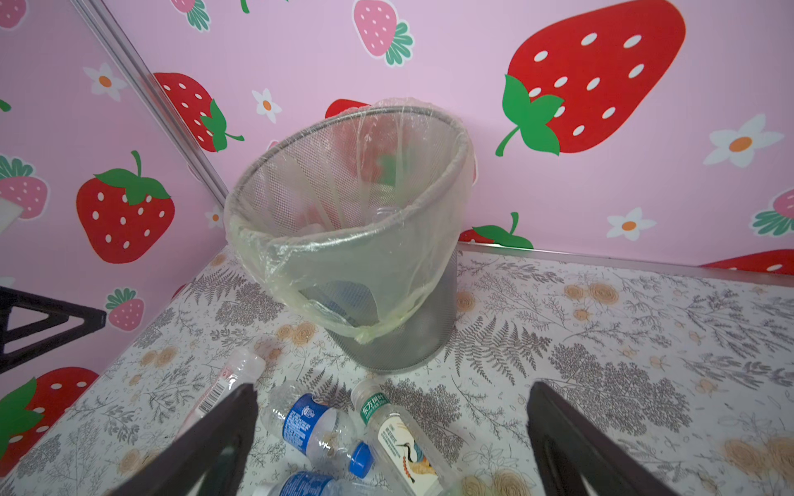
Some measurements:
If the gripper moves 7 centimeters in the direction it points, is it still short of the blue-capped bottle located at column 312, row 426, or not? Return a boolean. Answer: true
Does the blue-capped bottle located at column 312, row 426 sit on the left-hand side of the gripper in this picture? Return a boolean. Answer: true
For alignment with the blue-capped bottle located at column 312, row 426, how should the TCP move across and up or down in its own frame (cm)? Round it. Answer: It's 9 centimeters to the left and 25 centimeters down.
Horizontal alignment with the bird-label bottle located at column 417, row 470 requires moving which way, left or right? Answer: Confirmed: right.
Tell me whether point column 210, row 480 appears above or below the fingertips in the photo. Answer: In the photo, point column 210, row 480 is below the fingertips.
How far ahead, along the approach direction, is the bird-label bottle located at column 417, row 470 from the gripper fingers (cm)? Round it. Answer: 9 centimeters more.
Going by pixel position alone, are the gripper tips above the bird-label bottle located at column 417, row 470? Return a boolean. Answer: True.
